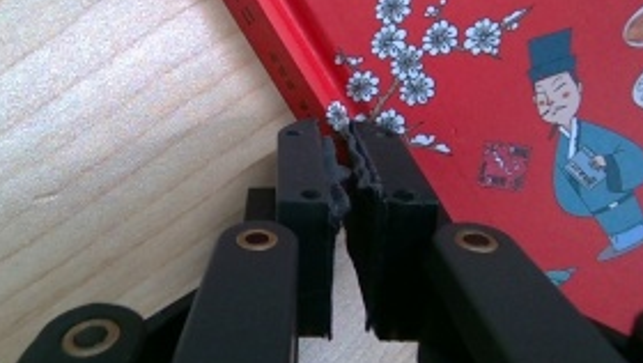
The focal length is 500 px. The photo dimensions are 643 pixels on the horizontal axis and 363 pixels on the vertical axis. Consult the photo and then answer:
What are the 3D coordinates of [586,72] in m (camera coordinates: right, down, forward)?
(0.050, -0.021, 0.097)

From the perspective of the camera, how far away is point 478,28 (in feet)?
0.312

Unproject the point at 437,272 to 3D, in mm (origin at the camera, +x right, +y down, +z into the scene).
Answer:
(15, 12, 67)

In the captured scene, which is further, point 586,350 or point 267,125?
point 267,125

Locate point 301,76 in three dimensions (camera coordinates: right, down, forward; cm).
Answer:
(-0.4, -2.0, 9.2)

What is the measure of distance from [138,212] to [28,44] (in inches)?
1.43

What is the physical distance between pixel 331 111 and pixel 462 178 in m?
0.030

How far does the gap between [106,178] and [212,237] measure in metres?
0.023

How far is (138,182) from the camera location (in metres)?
0.092

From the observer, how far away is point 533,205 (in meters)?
0.104

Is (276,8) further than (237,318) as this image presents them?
Yes

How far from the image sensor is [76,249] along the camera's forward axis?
85 mm

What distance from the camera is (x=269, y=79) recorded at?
0.363ft

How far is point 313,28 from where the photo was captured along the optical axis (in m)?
0.094

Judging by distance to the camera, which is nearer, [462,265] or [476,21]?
[462,265]

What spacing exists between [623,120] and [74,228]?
0.105m

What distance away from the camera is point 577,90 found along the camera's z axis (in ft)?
0.323

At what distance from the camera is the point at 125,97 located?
0.093 m

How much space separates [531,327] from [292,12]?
0.067m

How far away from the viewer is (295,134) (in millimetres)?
91

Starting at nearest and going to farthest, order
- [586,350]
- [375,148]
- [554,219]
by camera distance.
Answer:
[586,350] → [375,148] → [554,219]

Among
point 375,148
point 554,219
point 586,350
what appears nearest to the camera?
point 586,350
